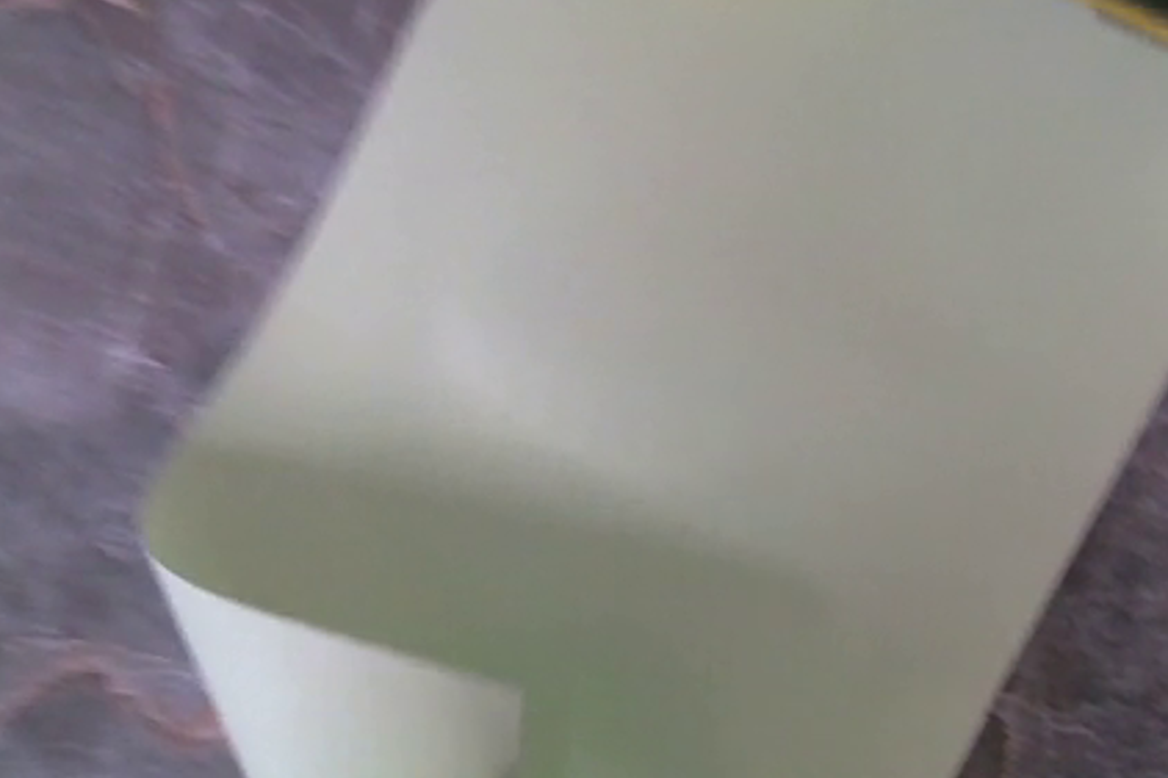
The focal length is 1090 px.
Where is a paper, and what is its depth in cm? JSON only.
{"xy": [704, 375], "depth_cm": 12.3}
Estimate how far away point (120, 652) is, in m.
0.145
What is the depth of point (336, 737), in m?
0.135
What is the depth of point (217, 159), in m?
0.141
